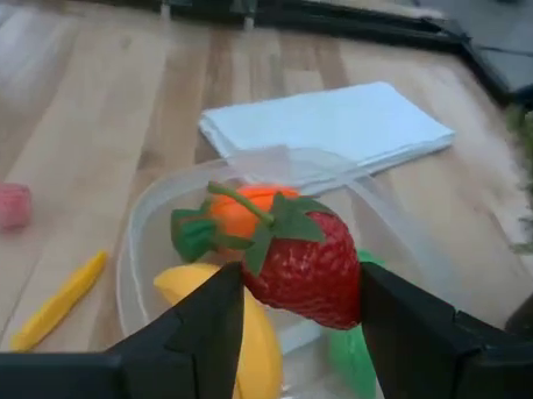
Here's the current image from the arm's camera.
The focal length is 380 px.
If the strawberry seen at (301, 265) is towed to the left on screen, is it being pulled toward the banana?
yes

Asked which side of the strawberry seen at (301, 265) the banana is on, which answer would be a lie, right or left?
right

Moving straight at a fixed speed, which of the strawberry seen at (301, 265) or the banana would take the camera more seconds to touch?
the banana

